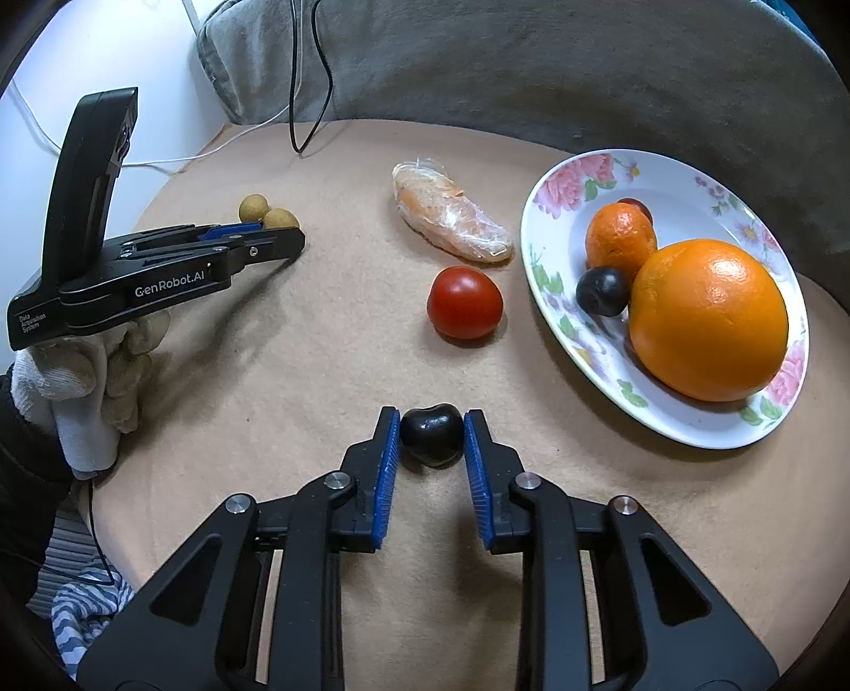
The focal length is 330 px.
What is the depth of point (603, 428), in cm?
11.7
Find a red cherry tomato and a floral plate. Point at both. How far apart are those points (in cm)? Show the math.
Red cherry tomato: pixel (465, 303), depth ~ 13.0 cm
Floral plate: pixel (689, 204), depth ~ 14.5 cm
Difference in the image plane ~ 16.6 cm
Depth difference = 14.5 - 13.0 = 1.5 cm
Distance = sqrt(difference in the image plane**2 + depth difference**2) = sqrt(16.6**2 + 1.5**2) = 16.7 cm
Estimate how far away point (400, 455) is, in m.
0.125
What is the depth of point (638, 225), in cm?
11.9
